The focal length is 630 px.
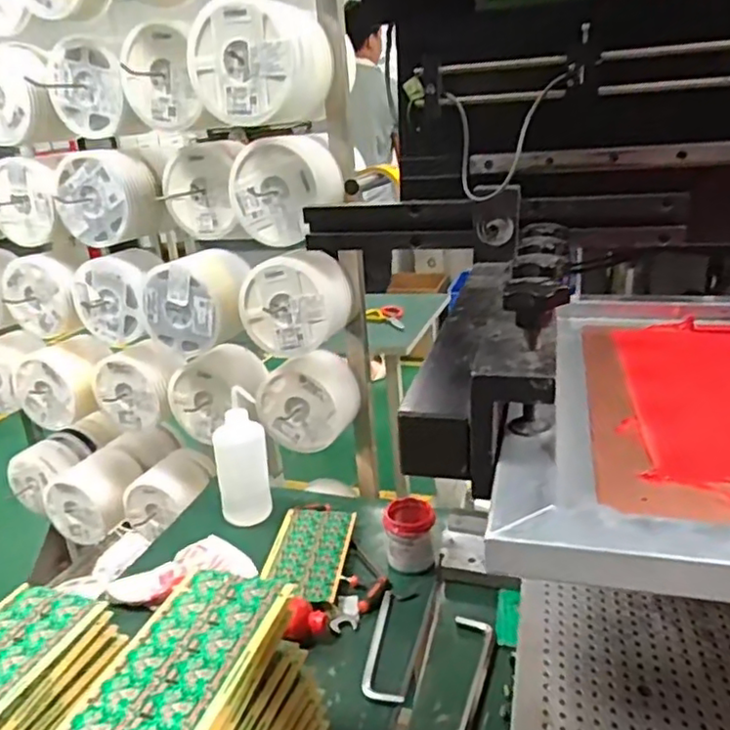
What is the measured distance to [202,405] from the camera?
50.57 inches

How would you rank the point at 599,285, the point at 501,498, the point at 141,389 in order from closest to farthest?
the point at 501,498 → the point at 599,285 → the point at 141,389

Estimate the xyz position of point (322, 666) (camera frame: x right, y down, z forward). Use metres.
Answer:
(-0.045, 0.320, 0.668)

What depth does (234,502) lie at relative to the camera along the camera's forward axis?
91.2cm

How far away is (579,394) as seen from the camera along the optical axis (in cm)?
45.0

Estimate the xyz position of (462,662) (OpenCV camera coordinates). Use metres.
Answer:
(0.103, 0.314, 0.666)

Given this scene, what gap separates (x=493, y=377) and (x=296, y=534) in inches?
23.58

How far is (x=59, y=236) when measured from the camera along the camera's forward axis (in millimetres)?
1294

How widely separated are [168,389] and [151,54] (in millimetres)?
630

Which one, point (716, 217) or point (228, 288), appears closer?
point (716, 217)

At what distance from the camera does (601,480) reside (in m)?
0.341

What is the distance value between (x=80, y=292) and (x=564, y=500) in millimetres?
1229

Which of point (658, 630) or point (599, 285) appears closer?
point (658, 630)

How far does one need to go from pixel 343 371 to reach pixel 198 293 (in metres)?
0.307

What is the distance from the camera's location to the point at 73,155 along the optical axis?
1218mm

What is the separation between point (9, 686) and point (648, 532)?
1.591ft

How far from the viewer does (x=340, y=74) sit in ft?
3.546

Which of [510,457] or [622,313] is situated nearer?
[510,457]

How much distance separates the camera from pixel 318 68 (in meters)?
1.026

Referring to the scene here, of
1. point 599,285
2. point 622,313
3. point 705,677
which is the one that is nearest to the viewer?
point 705,677

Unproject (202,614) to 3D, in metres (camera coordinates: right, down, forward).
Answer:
(-0.132, 0.203, 0.512)

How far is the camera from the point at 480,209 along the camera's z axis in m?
0.650

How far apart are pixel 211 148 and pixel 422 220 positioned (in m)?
0.663
